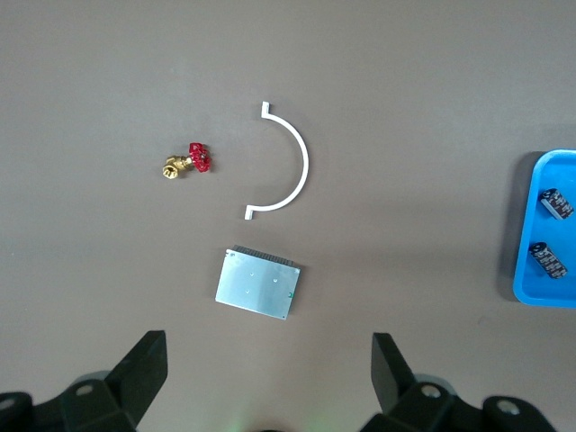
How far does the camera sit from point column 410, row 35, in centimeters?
55.5
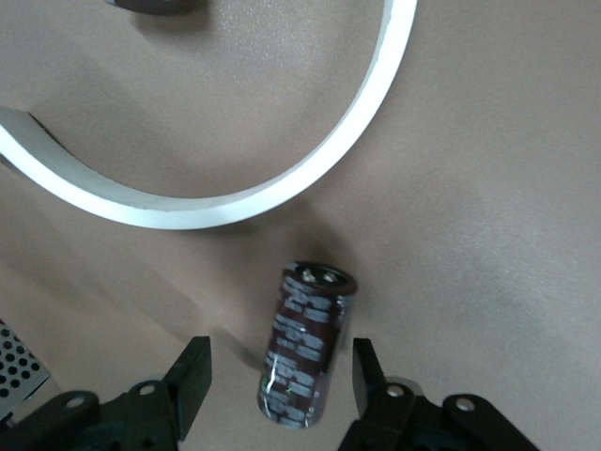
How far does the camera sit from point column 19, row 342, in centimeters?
17.0
